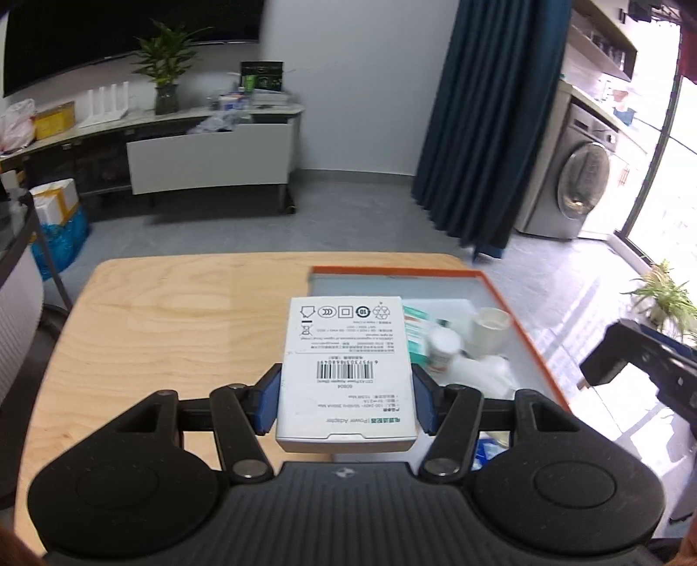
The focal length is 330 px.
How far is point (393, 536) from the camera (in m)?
0.042
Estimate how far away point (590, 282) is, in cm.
141.8
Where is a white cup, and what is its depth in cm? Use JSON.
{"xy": [490, 328], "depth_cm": 31.1}
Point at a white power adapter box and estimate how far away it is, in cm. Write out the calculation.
Position in the image: (346, 370)
Opposite edges: (281, 374), (411, 374)
Size in pixels = 411 - 281 = 130 px
Real size ≈ 5.5 cm
Depth = focal length · real size / size in pixels = 330 · 5.5 / 130 = 14.0 cm
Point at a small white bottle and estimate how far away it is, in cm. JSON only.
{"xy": [442, 348], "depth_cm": 28.6}
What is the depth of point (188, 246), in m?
1.093
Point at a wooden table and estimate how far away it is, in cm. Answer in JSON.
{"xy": [152, 330], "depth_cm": 31.7}
